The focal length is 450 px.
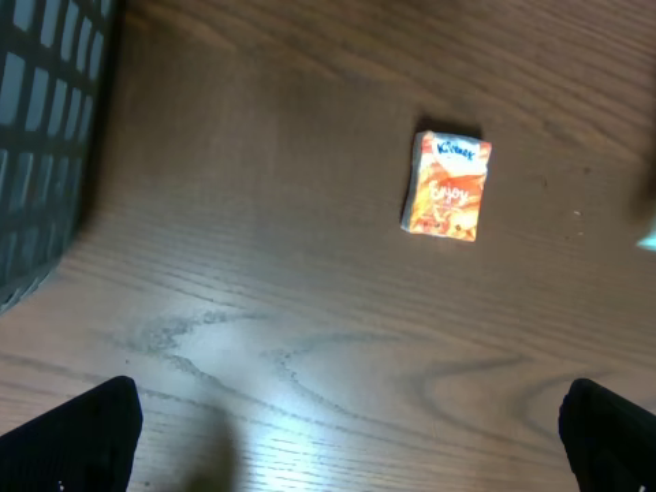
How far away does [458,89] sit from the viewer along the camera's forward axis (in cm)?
33.2

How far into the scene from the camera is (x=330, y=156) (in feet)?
1.072

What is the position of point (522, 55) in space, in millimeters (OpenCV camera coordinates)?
(150, -147, 334)

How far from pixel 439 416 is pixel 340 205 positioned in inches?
7.56

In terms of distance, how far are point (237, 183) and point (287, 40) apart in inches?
4.22

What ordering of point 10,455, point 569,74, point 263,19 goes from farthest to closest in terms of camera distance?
1. point 569,74
2. point 263,19
3. point 10,455

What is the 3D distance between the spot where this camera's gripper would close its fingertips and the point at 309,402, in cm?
26.8

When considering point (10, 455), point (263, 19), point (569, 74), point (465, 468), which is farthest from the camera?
point (465, 468)

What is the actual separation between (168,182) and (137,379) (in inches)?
5.73

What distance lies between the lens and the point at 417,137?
13.09 inches

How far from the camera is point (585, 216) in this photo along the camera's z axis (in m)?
0.357

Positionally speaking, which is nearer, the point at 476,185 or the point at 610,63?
the point at 476,185

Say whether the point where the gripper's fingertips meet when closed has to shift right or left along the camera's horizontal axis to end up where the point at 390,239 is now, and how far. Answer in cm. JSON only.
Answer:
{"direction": "right", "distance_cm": 4.5}

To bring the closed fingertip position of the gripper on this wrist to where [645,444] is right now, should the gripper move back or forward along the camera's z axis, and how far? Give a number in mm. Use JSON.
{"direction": "back", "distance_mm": 27}

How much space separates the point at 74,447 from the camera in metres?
0.079

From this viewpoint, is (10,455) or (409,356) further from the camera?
(409,356)

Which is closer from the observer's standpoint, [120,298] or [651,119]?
[120,298]

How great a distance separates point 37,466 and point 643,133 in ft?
1.434

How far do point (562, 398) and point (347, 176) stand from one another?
267 millimetres

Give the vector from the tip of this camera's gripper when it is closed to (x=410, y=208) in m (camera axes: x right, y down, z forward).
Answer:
(0.056, -0.061, 0.219)

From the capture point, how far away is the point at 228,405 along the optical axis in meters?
0.340

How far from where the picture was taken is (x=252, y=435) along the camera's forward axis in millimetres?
345

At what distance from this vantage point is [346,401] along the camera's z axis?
351 mm

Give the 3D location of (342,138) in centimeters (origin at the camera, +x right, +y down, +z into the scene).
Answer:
(1.1, -7.9, 32.6)

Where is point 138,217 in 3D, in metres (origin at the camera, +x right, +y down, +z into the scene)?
(-0.133, -0.020, 0.317)

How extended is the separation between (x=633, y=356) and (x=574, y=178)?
0.557ft

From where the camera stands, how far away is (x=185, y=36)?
1.004 ft
